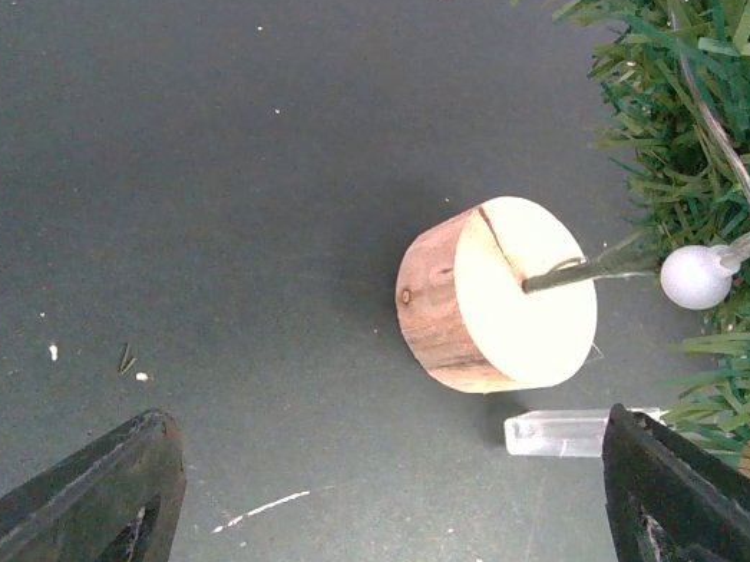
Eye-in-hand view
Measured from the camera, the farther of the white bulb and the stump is the stump.
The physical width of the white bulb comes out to 1.6 cm.
